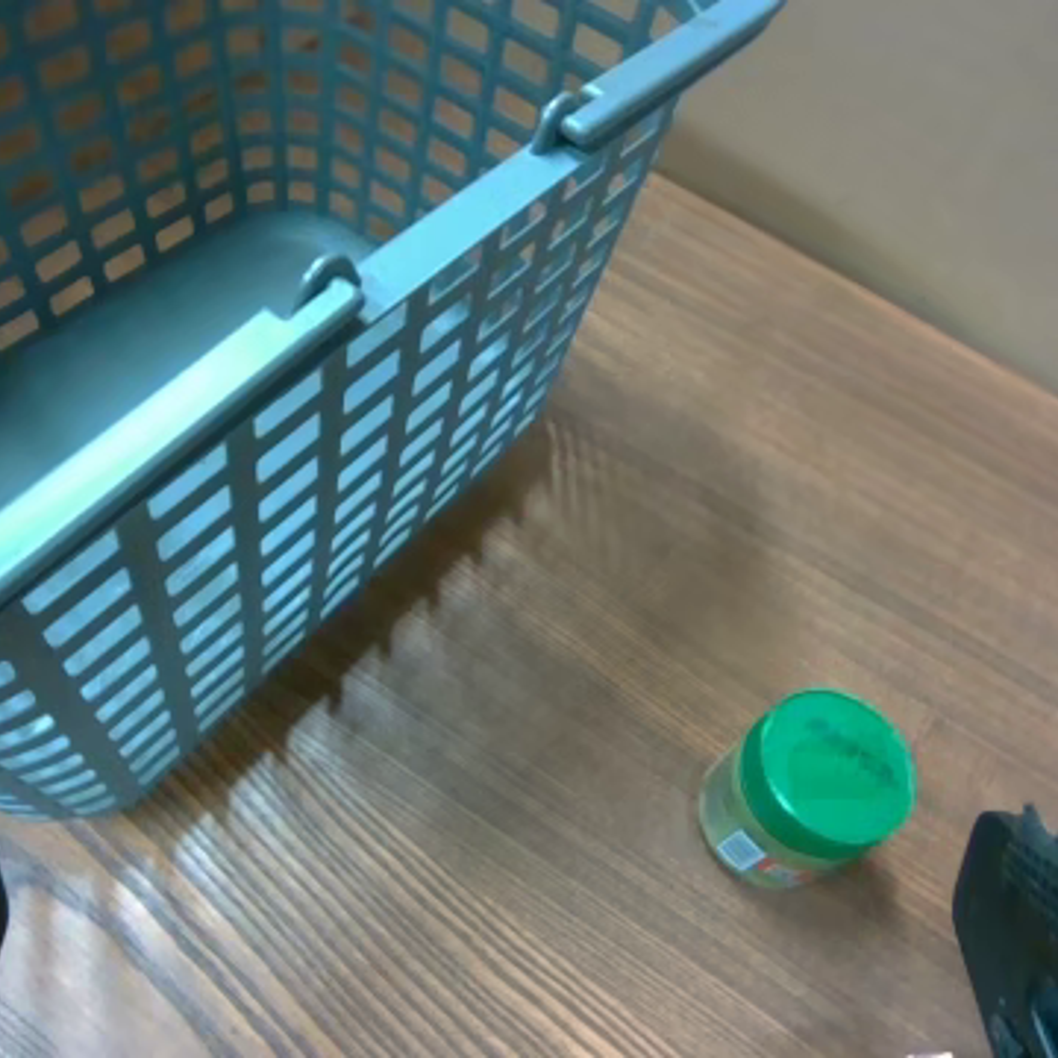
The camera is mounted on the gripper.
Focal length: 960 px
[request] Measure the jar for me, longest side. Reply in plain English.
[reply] Best guess, 0.097 m.
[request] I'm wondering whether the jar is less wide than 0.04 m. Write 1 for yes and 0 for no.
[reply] 0
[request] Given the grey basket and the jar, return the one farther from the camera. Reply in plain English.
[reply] That's the grey basket.
